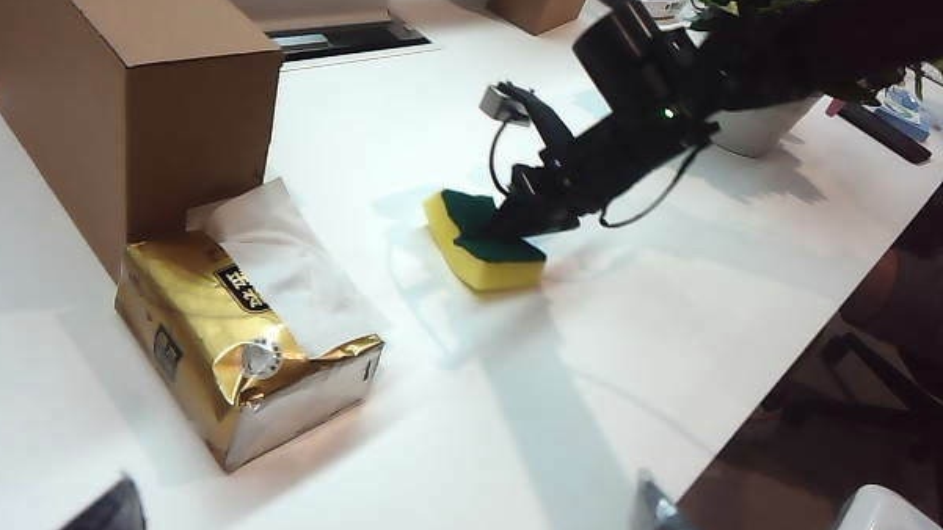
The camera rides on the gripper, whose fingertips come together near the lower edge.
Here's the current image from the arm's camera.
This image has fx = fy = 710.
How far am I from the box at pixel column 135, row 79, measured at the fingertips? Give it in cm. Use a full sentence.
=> The fingertips are 32.7 centimetres from the box at pixel column 135, row 79.
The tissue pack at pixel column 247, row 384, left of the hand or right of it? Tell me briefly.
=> left
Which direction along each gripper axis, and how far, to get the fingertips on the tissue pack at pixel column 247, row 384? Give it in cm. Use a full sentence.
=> Go 10.1 centimetres to the left, 17.6 centimetres down and 21.9 centimetres forward.
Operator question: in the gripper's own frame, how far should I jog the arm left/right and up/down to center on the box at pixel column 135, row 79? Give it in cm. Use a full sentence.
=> Move the gripper 15.5 centimetres to the left and 3.3 centimetres down.
